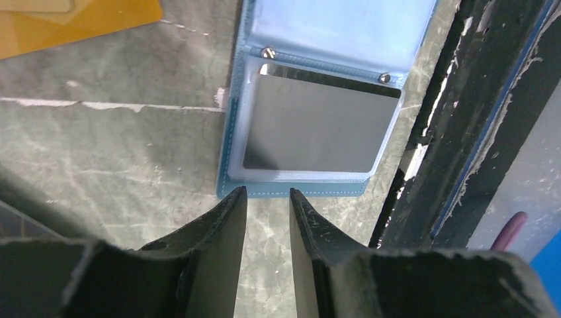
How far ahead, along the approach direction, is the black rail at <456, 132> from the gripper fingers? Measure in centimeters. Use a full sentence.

The along-axis distance from the fingertips to the black rail at <456, 132> works out to 7.1 cm.

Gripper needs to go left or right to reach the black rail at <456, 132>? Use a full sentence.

From the hand's current position, the black rail at <456, 132> is to the right.

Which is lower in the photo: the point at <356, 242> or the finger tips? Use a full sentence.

In the photo, the point at <356, 242> appears lower than the finger tips.

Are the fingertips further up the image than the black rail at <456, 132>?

No.

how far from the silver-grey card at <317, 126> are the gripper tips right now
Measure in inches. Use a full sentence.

From the fingertips, the distance to the silver-grey card at <317, 126> comes to 1.8 in.

